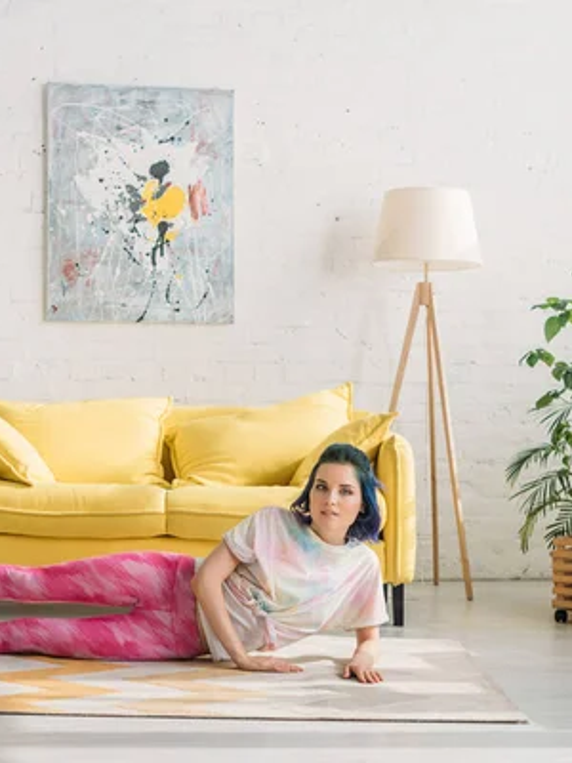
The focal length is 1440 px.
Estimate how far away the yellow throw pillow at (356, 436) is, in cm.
514.5
